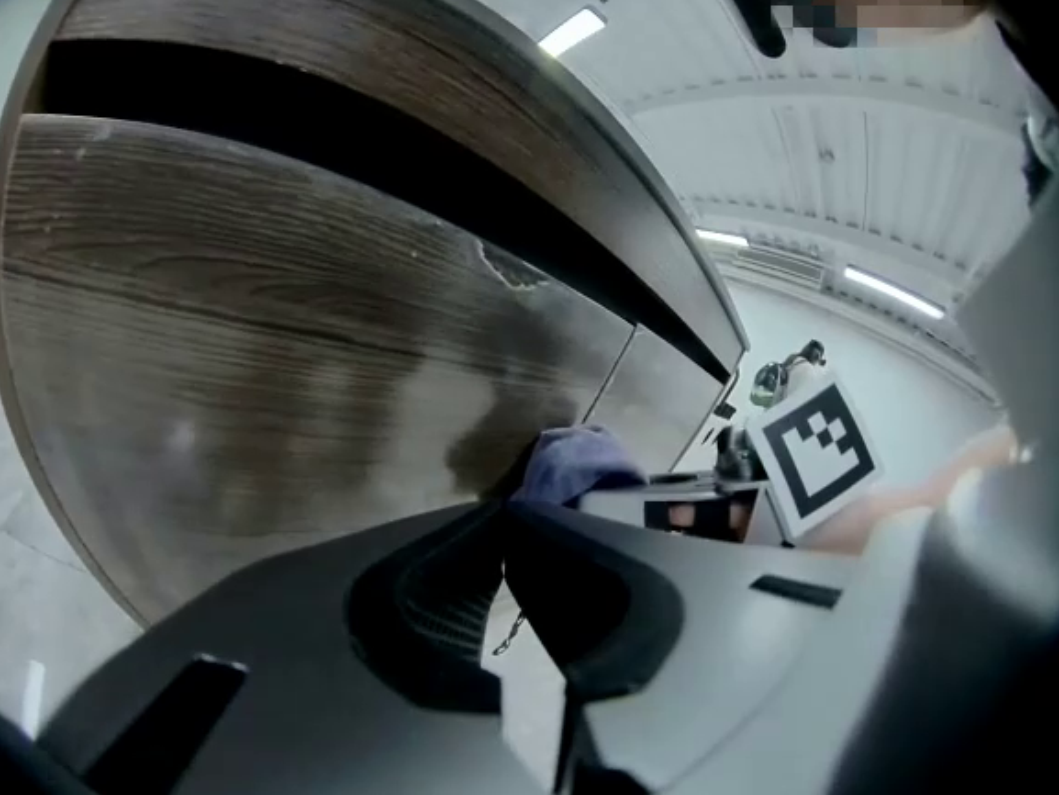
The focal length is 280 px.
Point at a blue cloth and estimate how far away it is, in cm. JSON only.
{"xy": [580, 458], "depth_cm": 17.0}
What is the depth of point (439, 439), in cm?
15.7
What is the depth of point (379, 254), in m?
0.099
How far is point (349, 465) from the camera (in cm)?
13.5
